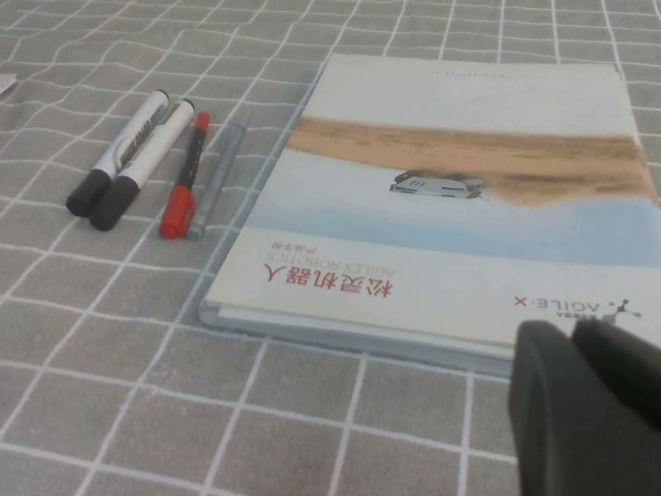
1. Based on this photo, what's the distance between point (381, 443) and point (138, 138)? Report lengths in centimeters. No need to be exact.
My estimate is 28 cm.
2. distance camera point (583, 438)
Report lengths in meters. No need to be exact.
Its depth is about 0.08 m.
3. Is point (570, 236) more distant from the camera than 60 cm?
nope
